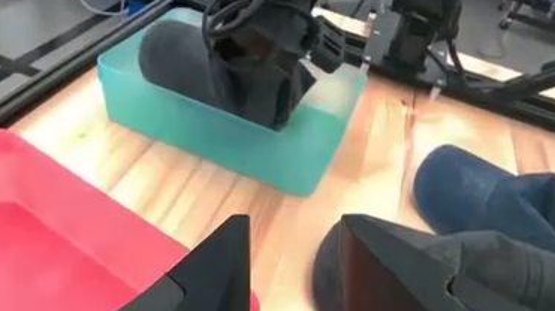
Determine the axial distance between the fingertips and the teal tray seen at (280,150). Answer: 332 millimeters.
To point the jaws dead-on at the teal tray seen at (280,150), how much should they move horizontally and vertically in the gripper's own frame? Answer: 13 millimeters to the right, then 95 millimeters down.
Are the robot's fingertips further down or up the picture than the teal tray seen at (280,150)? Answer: Down.
